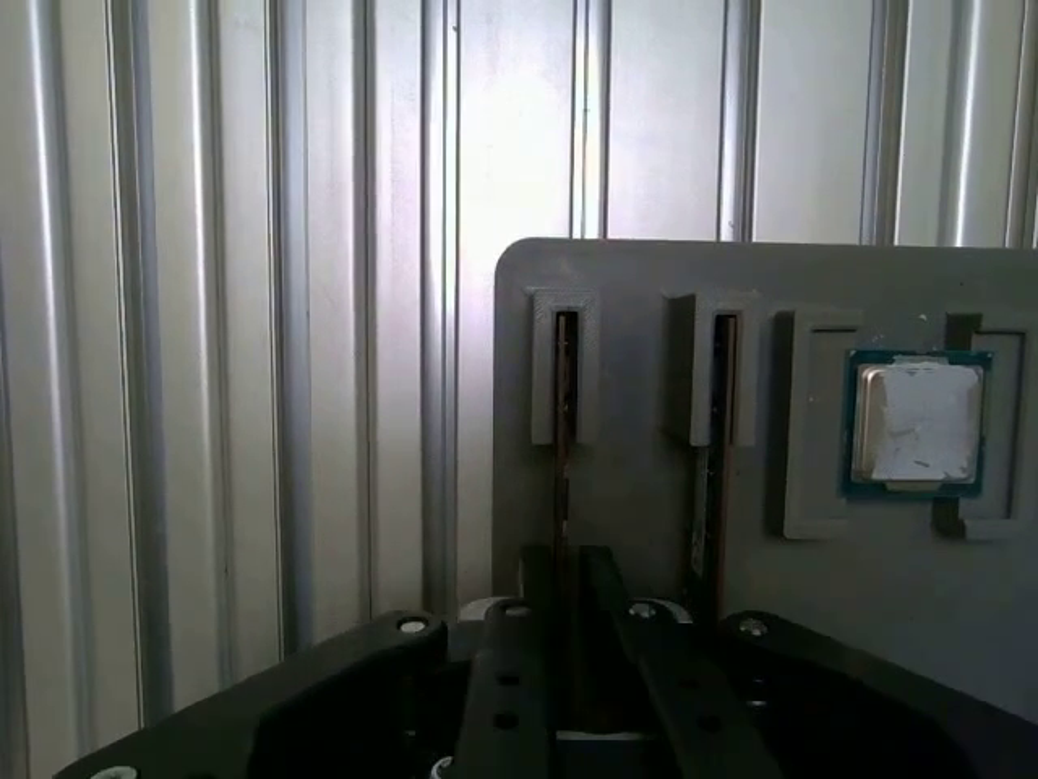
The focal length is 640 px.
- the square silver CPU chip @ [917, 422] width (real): 0.032 meters
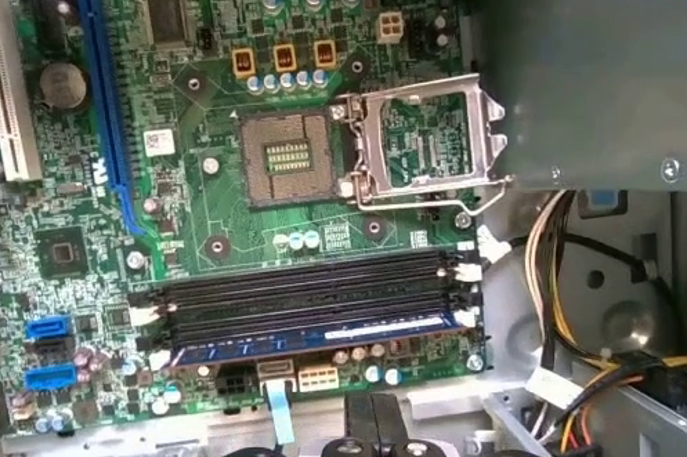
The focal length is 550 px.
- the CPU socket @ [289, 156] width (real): 0.040 meters
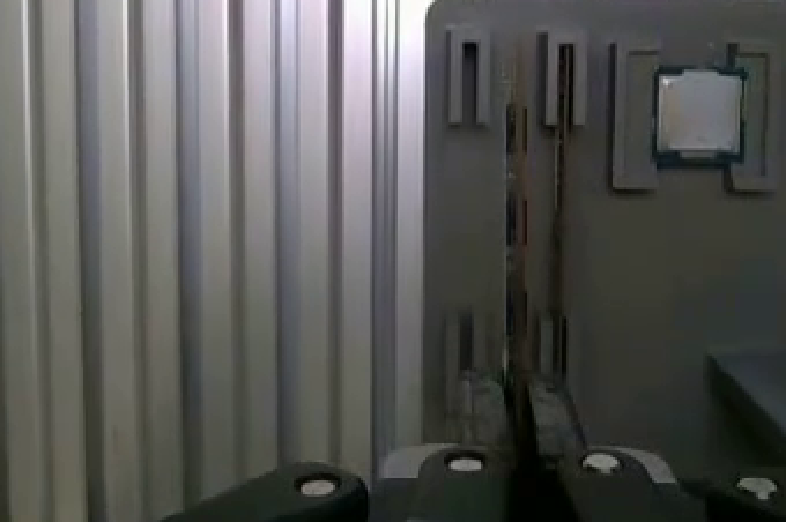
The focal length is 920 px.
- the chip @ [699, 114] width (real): 0.033 meters
